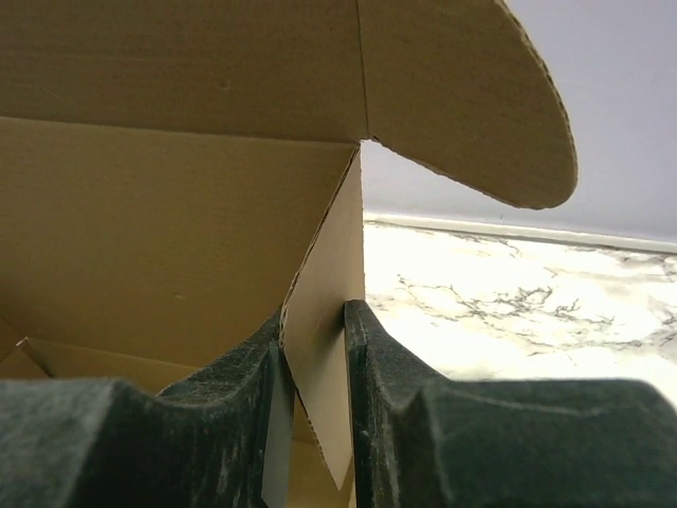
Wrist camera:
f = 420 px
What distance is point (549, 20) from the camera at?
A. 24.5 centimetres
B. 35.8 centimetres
B. 35.8 centimetres
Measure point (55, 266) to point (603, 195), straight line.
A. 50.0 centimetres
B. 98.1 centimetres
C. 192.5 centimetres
A. 50.0 centimetres
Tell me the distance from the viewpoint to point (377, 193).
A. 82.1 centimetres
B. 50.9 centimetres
B. 50.9 centimetres
